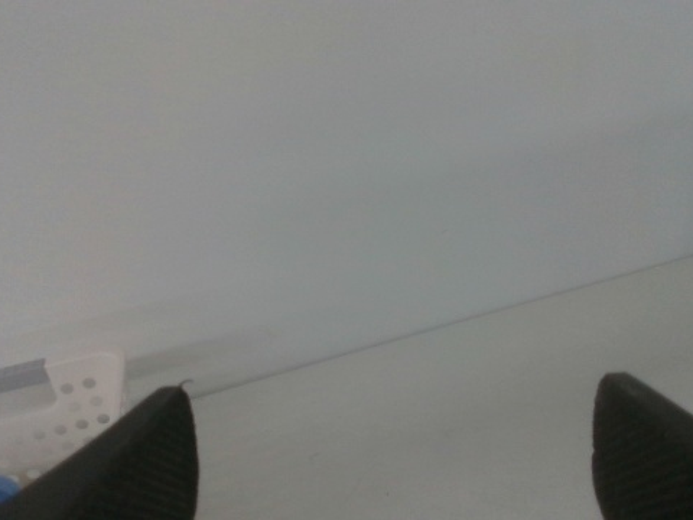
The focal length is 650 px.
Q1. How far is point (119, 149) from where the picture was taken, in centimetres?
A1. approx. 51.5 cm

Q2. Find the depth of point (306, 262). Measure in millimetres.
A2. approx. 609 mm

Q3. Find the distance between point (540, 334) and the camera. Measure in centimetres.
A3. approx. 64.8 cm

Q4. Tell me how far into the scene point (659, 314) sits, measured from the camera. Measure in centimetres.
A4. approx. 64.0 cm

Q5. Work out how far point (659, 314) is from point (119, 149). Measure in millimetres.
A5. approx. 520 mm

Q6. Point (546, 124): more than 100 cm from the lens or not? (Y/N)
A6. N

